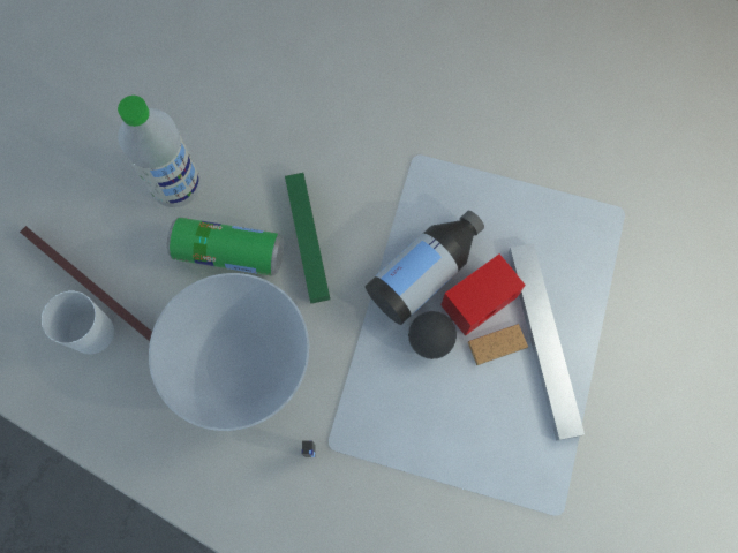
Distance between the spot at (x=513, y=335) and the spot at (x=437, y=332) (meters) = 0.107
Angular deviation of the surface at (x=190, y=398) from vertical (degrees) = 33
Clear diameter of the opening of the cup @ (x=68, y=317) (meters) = 0.059
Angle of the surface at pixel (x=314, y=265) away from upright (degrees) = 90
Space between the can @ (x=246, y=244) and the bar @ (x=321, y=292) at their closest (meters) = 0.016
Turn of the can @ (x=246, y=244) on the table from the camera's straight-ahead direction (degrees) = 81
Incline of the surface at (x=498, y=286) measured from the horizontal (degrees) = 0
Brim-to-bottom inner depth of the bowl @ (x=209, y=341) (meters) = 0.080
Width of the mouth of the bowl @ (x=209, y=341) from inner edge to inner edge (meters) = 0.173
